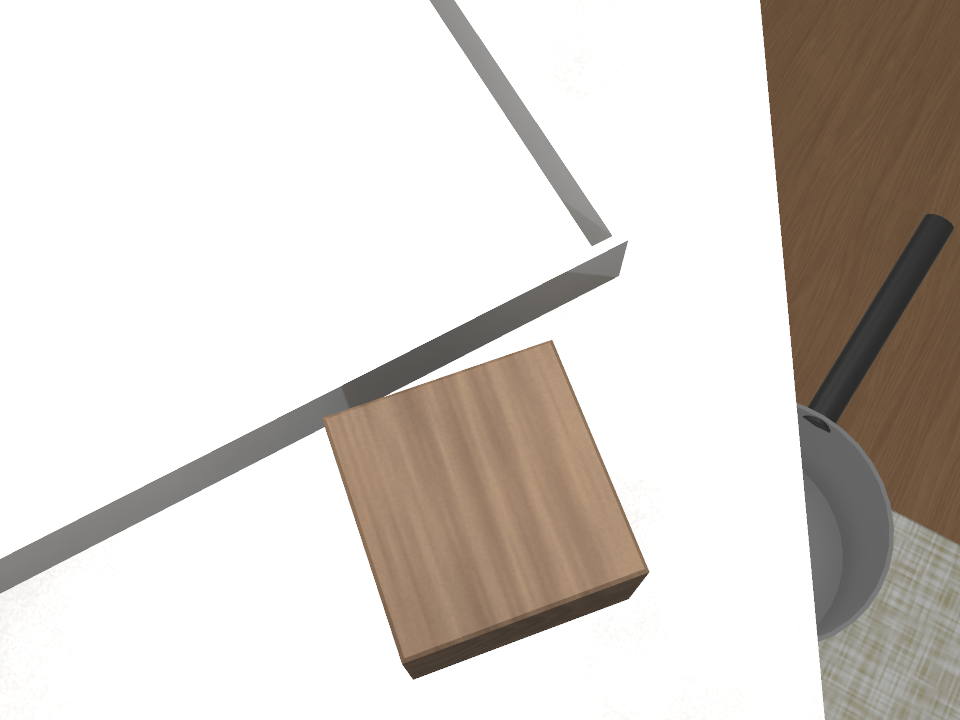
depth from camera for the block at column 484, row 508
Answer: 22 centimeters
Which is closest to the camera between point column 825, row 161 and point column 809, row 419?
Answer: Point column 809, row 419
Give me the direct distance from point column 819, row 585 to the block at column 484, row 508.
Answer: 63 centimeters
Compare the depth of point column 22, row 96 and point column 900, row 565; which is closer to the camera?
Answer: Point column 22, row 96
Is the camera closer to point column 267, row 618 than to point column 858, row 308? True or false?
Answer: True
Looking at this photo, what's the depth of point column 819, row 585?
Answer: 79 centimeters
